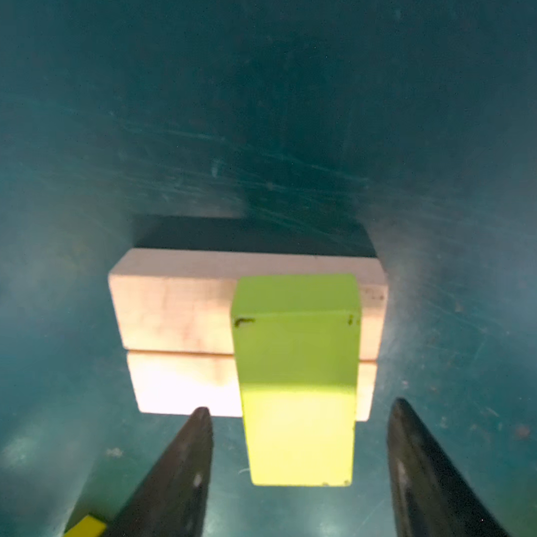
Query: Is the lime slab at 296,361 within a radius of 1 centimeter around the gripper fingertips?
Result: no
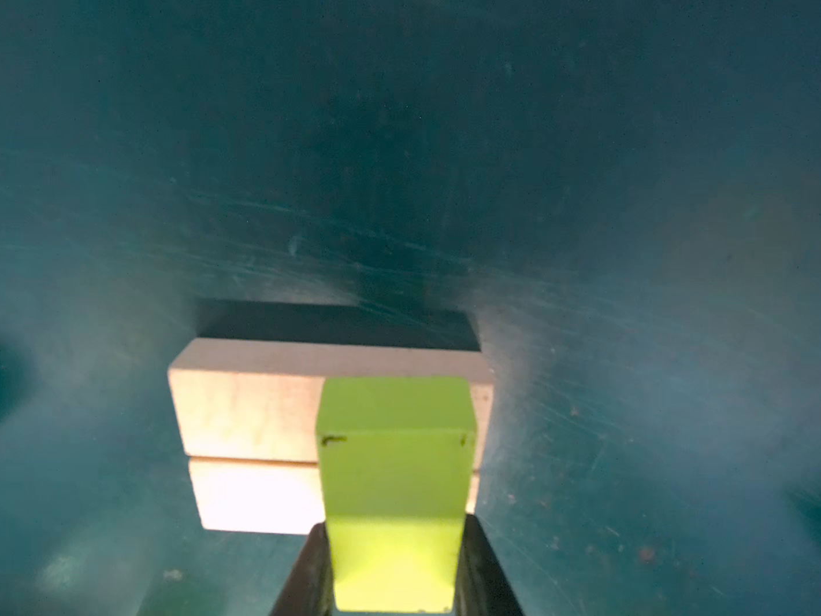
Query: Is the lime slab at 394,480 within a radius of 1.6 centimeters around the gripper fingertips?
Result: no
